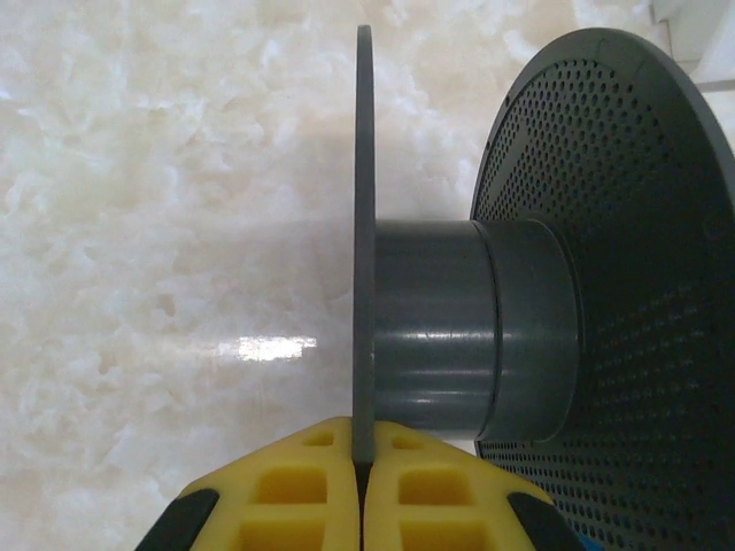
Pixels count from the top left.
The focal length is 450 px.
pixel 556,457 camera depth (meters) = 0.131
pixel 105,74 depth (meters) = 0.276
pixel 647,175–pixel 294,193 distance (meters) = 0.209
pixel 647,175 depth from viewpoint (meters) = 0.093
